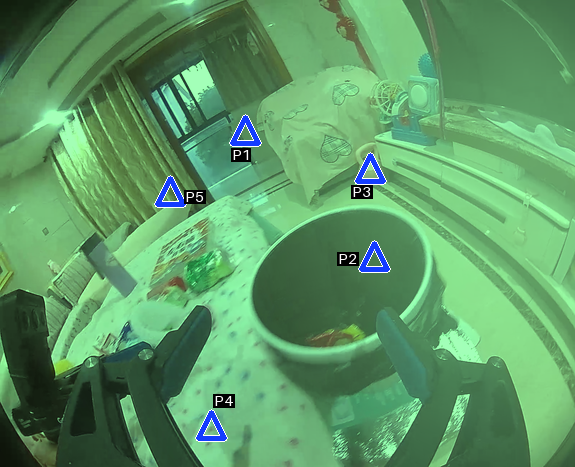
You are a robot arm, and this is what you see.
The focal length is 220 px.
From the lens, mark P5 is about 2.1 meters away.
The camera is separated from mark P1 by 3.2 meters.
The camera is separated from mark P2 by 0.3 meters.
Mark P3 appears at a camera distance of 1.3 meters.
